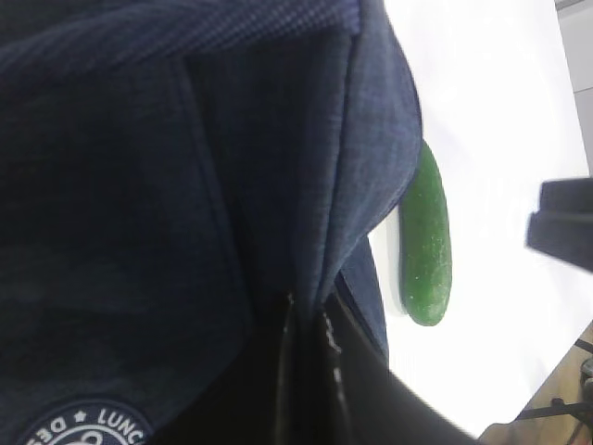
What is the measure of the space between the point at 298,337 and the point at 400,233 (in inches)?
12.67

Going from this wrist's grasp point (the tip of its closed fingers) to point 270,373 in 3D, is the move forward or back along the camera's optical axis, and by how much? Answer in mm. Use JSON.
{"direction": "back", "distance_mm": 40}

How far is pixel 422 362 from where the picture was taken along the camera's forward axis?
1.408ft

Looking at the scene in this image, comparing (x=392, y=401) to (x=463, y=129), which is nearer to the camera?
(x=392, y=401)

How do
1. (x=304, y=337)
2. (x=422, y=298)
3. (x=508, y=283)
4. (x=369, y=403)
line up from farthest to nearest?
1. (x=508, y=283)
2. (x=422, y=298)
3. (x=304, y=337)
4. (x=369, y=403)

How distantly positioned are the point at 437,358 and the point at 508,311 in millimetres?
138

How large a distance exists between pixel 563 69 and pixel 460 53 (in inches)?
10.11

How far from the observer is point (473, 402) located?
477 mm

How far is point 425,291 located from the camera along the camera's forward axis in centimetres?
38.0

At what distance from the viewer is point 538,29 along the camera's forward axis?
58.8cm

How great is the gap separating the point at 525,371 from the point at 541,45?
0.408 m

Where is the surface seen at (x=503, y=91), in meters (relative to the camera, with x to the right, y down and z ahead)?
(0.239, -0.134, 0.531)

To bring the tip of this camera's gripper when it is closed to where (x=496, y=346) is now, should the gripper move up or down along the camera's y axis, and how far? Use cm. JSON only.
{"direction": "down", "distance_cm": 11.8}

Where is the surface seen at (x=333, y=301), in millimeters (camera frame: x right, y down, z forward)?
(8, 22, 106)

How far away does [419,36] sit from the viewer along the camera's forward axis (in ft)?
1.420

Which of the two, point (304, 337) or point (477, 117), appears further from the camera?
point (477, 117)

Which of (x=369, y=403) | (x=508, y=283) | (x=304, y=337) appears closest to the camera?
(x=369, y=403)

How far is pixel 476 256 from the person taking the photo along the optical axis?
491 millimetres

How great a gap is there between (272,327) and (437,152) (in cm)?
39.1

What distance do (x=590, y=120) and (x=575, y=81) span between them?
0.061 metres

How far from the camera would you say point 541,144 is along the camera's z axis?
1.939 ft

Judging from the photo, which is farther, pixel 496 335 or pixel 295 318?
pixel 496 335

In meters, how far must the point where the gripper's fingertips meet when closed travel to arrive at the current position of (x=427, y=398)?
0.361

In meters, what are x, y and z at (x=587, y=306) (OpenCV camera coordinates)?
(0.422, 0.143, 0.666)

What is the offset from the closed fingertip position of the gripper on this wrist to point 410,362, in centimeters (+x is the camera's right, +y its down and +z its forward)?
(10.2, 10.6, 29.9)

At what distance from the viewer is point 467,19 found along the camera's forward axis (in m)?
0.485

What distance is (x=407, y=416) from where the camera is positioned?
67 mm
